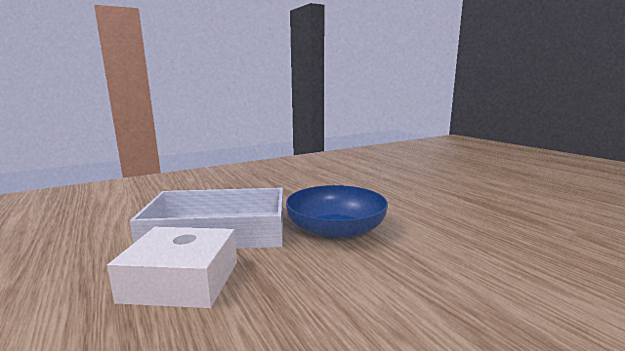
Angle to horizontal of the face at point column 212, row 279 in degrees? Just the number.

89

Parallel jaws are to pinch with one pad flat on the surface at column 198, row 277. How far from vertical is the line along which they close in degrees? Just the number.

90

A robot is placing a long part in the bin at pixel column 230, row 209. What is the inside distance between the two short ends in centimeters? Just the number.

13

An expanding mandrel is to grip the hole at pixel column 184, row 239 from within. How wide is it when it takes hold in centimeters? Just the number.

2

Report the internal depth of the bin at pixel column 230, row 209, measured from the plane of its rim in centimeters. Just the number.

3

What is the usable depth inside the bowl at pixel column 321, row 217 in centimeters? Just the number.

3

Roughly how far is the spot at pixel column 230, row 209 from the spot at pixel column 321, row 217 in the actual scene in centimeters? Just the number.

11

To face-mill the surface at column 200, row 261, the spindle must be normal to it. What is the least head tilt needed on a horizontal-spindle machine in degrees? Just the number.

90

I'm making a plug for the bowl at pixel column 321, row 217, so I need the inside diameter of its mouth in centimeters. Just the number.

10

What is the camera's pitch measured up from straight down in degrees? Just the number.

74

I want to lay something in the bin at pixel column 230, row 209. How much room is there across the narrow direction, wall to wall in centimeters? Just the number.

8

